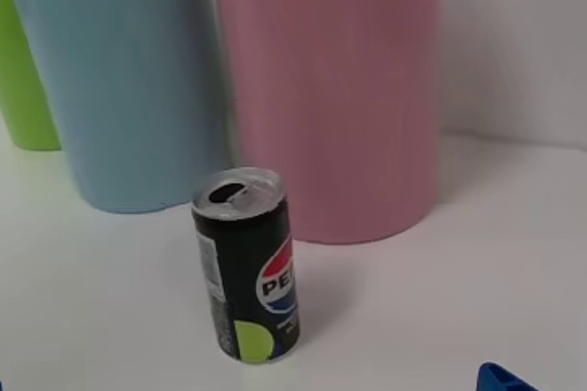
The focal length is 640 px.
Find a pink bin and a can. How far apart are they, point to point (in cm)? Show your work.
Pink bin: at (328, 62), depth ≈ 39.5 cm
Can: at (245, 265), depth ≈ 33.7 cm
Gap across the image ≈ 13.1 cm
Depth gap = 39.5 − 33.7 = 5.8 cm
Total distance = √(gap across the image² + depth gap²) = √(13.1² + 5.8²) = 14.3 cm
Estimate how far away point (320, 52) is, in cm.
39.3
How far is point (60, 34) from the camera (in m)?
0.47
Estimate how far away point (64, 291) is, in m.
0.46
